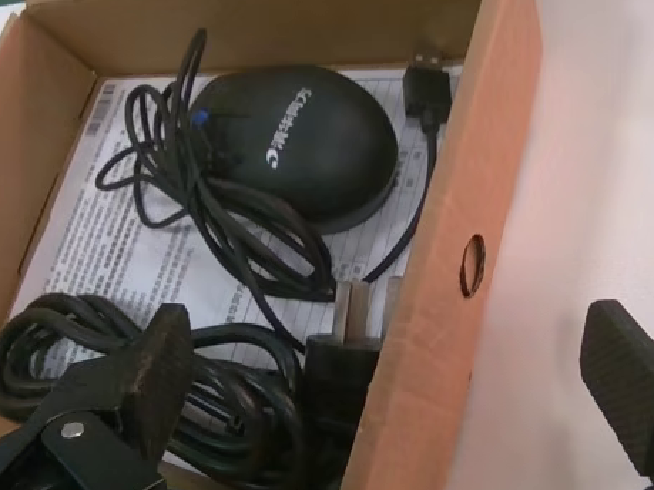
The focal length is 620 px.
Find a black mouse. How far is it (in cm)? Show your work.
Location: (301, 134)
Endpoints: (267, 191), (332, 71)
Size in pixels = √((332 − 267)² + (191 − 71)²) = 136 px
Real size ≈ 4.5 cm
Depth = focal length × real size ÷ size in pixels = 620 × 4.5 ÷ 136 = 20.5 cm
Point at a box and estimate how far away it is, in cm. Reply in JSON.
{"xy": [325, 0], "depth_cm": 20.7}
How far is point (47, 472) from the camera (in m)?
0.098
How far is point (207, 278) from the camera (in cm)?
24.1
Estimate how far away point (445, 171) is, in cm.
15.1
